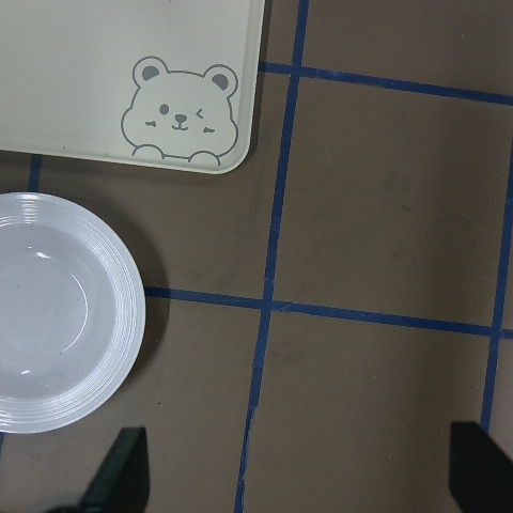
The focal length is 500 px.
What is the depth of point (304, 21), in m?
0.504
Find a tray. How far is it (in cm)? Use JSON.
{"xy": [44, 76], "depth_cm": 49.1}
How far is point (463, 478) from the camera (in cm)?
13.7
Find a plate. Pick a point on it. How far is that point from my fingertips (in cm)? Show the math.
Where the fingertips would meet: at (295, 435), depth ≈ 16.0 cm
Plate: at (26, 309), depth ≈ 48.7 cm
Ahead = object depth − fingertip depth = 48.7 − 16.0 = 32.7 cm
Right of the fingertips ≈ -23.9 cm
Down from the fingertips ≈ -0.6 cm
Straight-line distance = √(ahead² + right² + down²) = √(32.7² + (-23.9)² + (-0.6)²) = 40.5 cm
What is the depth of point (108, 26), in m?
0.494
